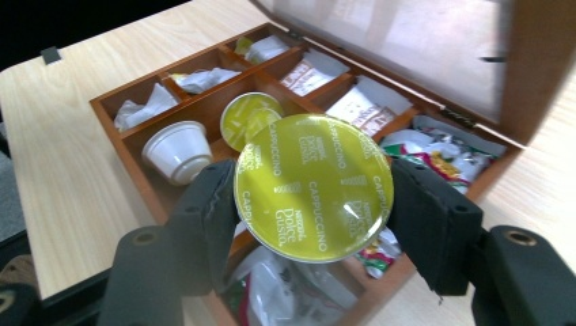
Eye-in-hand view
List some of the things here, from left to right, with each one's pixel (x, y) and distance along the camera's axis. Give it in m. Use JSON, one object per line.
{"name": "white sachet", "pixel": [131, 114], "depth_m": 0.262}
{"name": "white sachet", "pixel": [196, 82], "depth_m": 0.252}
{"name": "clear plastic bag", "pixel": [268, 288], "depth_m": 0.152}
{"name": "white sachet", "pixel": [271, 46], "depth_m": 0.294}
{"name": "white sachet", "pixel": [315, 69], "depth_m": 0.269}
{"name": "white sachet", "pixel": [368, 105], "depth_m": 0.234}
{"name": "colorful candy wrapper", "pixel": [379, 256], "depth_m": 0.148}
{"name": "wooden compartment box", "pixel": [534, 74], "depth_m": 0.100}

